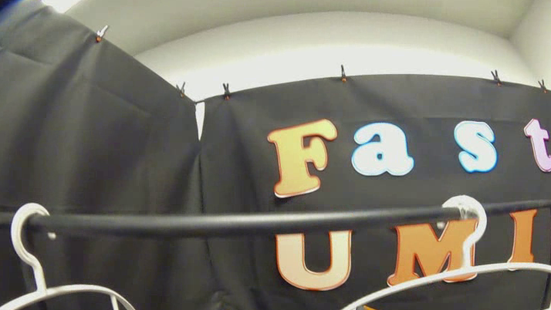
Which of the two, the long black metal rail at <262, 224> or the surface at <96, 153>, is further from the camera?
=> surface at <96, 153>
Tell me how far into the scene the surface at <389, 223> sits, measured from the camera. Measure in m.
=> 0.191
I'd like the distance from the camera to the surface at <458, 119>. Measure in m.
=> 0.752
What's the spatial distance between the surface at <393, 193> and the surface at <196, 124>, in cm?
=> 100.8
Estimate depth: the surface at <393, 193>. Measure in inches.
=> 30.5
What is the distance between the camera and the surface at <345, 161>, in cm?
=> 89.0
